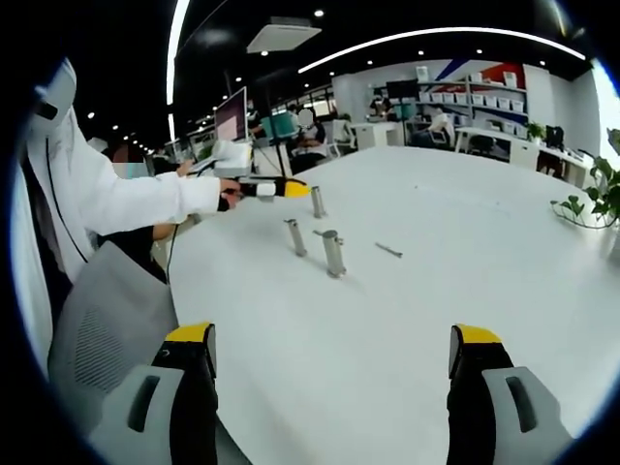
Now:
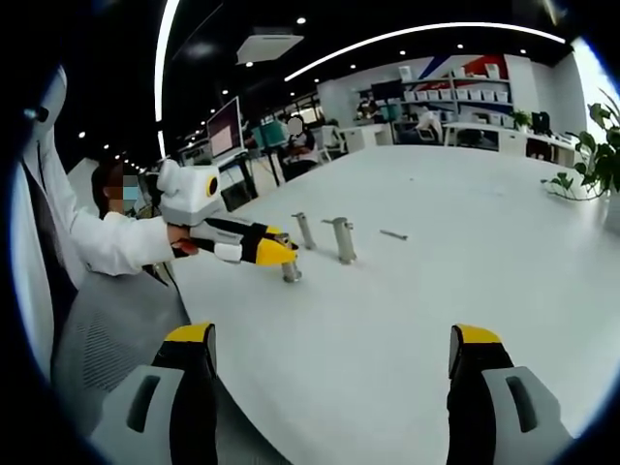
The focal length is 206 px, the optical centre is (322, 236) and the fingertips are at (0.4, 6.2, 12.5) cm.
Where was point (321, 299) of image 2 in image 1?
[311, 310]
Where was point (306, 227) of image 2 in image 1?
[298, 233]
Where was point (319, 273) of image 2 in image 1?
[309, 285]
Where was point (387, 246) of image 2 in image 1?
[380, 261]
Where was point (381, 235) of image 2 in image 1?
[375, 249]
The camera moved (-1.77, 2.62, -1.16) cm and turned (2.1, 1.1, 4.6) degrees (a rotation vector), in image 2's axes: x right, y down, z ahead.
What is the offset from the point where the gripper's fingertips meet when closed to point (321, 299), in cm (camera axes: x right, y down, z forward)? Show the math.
Match in image 1: (311, 310)
Lens distortion: too large to triangulate
Depth ~ 24.2 cm
Right of the camera ~ -0.2 cm
Down from the camera ~ 7.6 cm
Offset = (right, down, depth) - fingertips = (-0.2, 7.6, 24.2) - (0.4, 6.2, 12.5) = (-0.6, 1.4, 11.7) cm
Between the fingers? no
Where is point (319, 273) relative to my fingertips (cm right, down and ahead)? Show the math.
Match in image 1: (309, 285)
Lens distortion: small
Corrected for the turn = (309, 285) rotated by (-2.1, -1.1, -4.6) degrees = (309, 294)
Parallax in y = 294 - 273 = 21 px
Pixels from centre = 294 - 236 = 58 px
Depth = (focal length * move down - pixels from centre * move ahead) / parallax = (206 * 2.62 - 58 * (-1.16)) / 21 = (539.72 - (-67.28)) / 21 = 607 / 21 = 28.9 cm
Right of the camera = (x - centre x) * depth / focal length = (319 - 322) * 28.9 / 206 = -0.4 cm
Down from the camera = (y - centre y) * depth / focal length = (273 - 236) * 28.9 / 206 = 5.2 cm
Offset = (right, down, depth) - fingertips = (-0.4, 5.2, 28.9) - (0.4, 6.2, 12.5) = (-0.8, -1.0, 16.4) cm
Between the fingers? no
